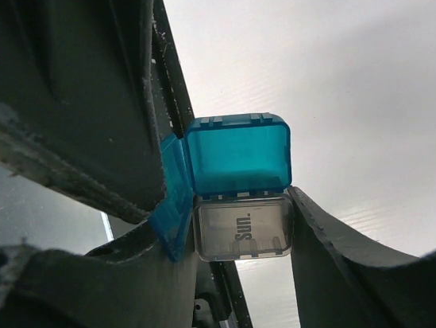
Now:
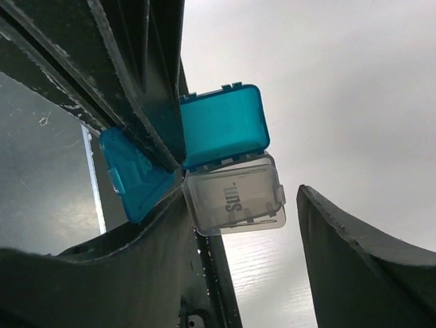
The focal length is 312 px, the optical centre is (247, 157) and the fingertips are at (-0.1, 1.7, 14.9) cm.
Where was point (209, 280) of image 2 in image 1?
[213, 265]
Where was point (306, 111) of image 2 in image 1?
[311, 88]
